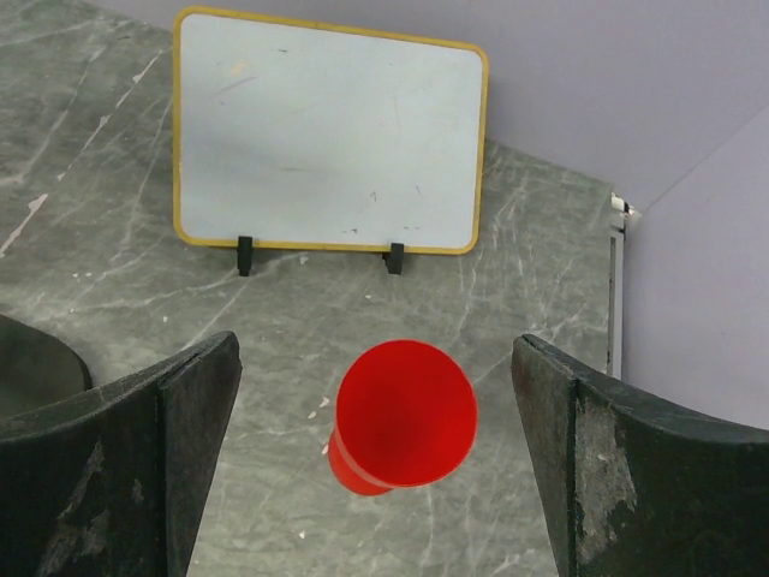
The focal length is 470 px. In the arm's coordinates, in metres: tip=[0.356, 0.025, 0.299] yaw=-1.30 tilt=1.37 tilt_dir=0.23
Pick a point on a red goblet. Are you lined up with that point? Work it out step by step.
Red goblet: at (405, 415)
Going straight down, the gripper lands at: (344, 421)
Error right in the picture: about 0.036 m
Error up in the picture: about 0.007 m
Picture right, in the arm's axes = (cos(yaw), sin(yaw)) = (cos(-1.30), sin(-1.30)) = (0.267, -0.964)
Picture up, in the arm's axes = (-sin(yaw), cos(yaw)) = (0.964, 0.267)
Move = error right * picture right + error up * picture up = 0.036 * (0.267, -0.964) + 0.007 * (0.964, 0.267) = (0.016, -0.033) m
Target = tip + move = (0.356, 0.025) + (0.016, -0.033) = (0.372, -0.008) m
Distance to move = sqrt(0.016^2 + (-0.033)^2) = 0.037 m
Lined up (within 0.02 m)? 0.037 >= 0.02, so no
